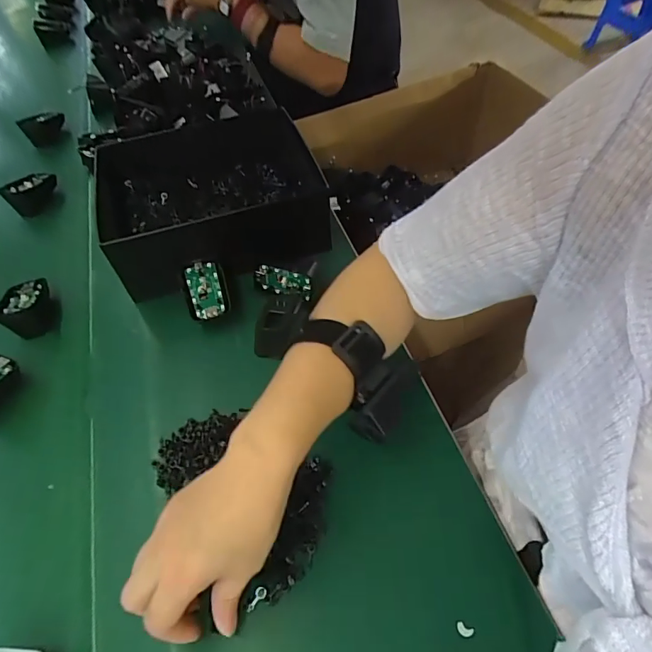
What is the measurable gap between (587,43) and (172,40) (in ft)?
5.395

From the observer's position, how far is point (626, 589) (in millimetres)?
195

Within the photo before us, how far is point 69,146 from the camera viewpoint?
699mm

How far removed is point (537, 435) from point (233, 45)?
0.818 metres

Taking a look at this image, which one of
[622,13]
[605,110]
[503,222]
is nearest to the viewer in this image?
[605,110]

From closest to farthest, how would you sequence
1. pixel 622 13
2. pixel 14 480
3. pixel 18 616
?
pixel 18 616 → pixel 14 480 → pixel 622 13

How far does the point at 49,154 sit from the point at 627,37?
6.829 feet

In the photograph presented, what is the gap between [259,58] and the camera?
29.62 inches

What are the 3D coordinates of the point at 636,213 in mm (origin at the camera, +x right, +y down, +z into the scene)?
(134, -49, 193)

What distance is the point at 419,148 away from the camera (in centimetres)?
97.9

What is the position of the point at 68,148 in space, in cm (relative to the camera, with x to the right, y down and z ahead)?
(-40.4, -27.9, 69.9)

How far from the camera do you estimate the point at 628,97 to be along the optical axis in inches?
7.50

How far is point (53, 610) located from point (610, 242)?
47.4 cm

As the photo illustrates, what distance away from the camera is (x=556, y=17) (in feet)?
6.084

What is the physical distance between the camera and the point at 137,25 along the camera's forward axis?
0.846 meters

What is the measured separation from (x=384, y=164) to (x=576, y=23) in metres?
1.497

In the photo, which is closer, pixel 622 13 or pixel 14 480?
pixel 14 480

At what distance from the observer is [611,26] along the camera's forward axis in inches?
64.68

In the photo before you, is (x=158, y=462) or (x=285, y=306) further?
(x=285, y=306)

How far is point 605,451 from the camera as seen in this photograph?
19.8 centimetres

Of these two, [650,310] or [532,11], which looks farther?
[532,11]

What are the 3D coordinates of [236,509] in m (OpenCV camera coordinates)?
(-0.053, 0.109, 0.265)

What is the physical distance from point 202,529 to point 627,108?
0.303 metres
